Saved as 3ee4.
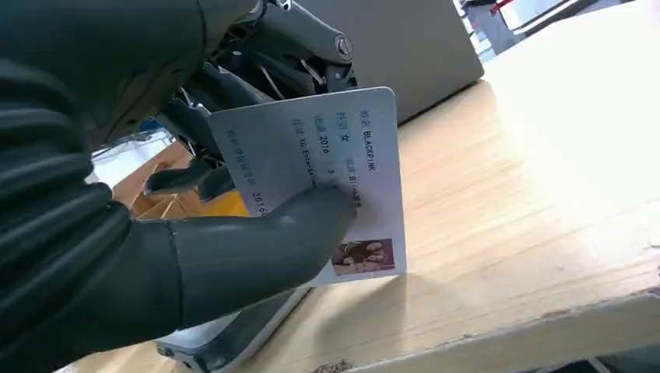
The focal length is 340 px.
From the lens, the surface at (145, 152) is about 71.4 centimeters away.
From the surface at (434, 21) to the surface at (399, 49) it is 5.0 centimeters.
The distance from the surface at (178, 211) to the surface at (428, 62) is 34.3 centimeters.
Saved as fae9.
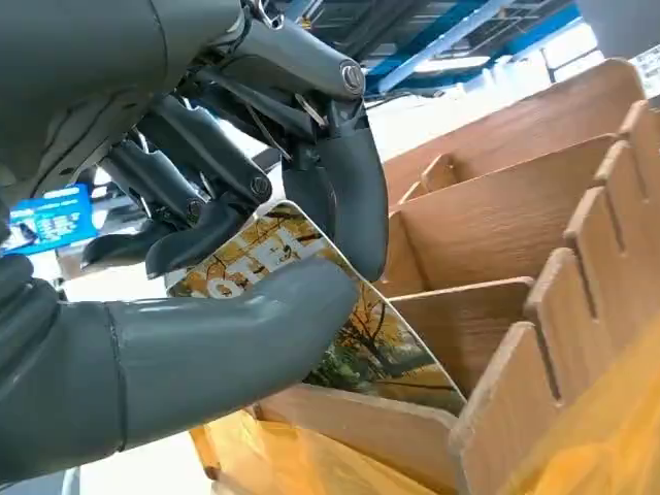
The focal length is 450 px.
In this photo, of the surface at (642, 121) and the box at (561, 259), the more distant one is the surface at (642, 121).
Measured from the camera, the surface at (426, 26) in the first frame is 40.5 centimeters away.
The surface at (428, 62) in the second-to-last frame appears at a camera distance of 42.6 centimeters.
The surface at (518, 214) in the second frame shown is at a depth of 17.5 centimeters.
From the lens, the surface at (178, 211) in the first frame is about 26.4 centimeters away.
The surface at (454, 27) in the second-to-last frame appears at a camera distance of 40.5 centimeters.
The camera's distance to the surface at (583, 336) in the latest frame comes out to 10.7 centimeters.
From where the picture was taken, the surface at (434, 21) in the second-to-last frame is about 40.3 centimeters away.
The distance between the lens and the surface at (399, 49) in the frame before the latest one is 42.1 centimeters.
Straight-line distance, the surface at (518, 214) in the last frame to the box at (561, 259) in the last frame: 7.4 centimeters.
